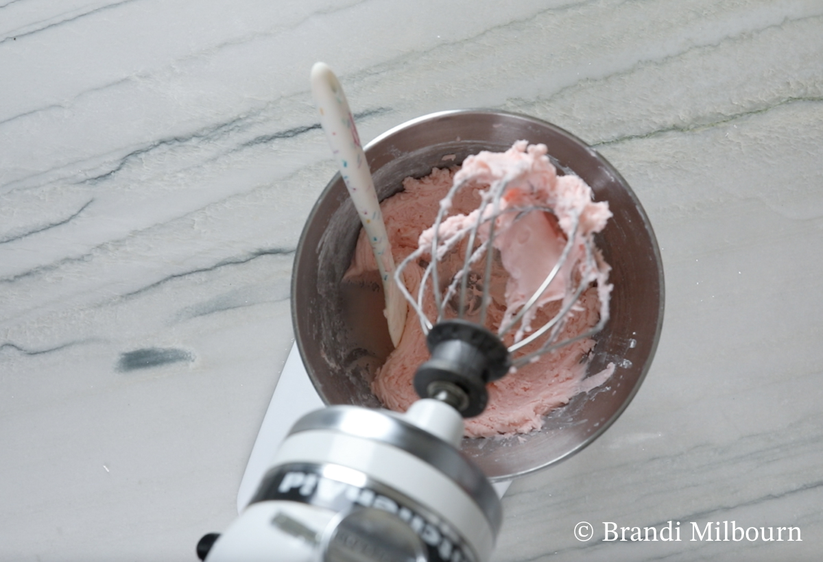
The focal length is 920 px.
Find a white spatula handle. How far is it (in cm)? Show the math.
Pixel: (358, 184)
Endpoints: (318, 62), (398, 341)
Size in pixels = √((398 − 318)² + (341 − 62)²) = 290 px
Real size ≈ 15.4 cm
Depth = focal length × real size ÷ size in pixels = 920 × 15.4 ÷ 290 = 48.9 cm
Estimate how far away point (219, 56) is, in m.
0.66
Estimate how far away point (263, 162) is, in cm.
65.7
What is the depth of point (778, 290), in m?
0.65
